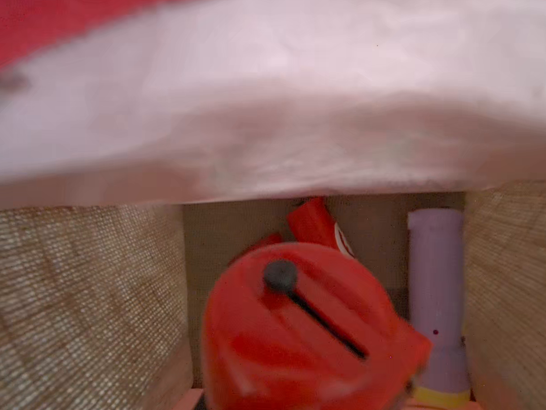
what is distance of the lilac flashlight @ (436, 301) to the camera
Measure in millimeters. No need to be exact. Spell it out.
one hundred ninety-five millimetres
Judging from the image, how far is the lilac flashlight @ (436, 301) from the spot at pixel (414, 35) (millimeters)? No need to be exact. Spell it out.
one hundred ninety-six millimetres
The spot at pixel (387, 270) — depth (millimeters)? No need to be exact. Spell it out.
two hundred twenty-six millimetres
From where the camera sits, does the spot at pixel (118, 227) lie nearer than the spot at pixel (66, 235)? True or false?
false
